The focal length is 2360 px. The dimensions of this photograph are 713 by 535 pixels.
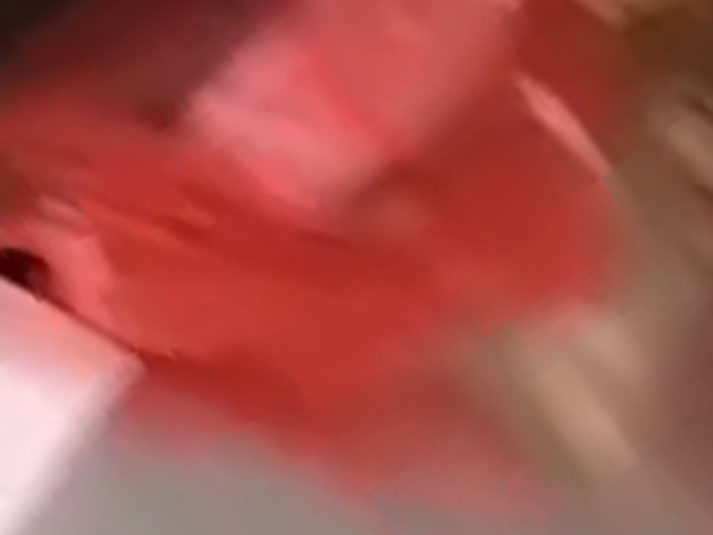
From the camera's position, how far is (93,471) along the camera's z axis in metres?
0.577

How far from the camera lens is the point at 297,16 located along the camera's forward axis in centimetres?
58.9

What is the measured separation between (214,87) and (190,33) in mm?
21

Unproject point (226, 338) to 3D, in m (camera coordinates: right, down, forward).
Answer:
(-0.033, 0.018, 0.601)

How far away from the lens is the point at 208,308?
59.8 centimetres

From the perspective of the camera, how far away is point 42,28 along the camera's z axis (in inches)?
25.22

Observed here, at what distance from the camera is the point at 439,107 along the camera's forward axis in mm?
586

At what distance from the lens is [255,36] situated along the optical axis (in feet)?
1.943

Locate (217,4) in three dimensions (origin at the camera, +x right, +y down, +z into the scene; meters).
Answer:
(-0.036, -0.068, 0.607)

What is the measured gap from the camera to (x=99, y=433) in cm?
58.3

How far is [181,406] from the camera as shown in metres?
0.592

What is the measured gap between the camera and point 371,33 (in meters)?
0.579

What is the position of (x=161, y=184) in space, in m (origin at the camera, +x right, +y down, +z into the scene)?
(-0.049, -0.021, 0.588)

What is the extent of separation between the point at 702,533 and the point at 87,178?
0.172 meters
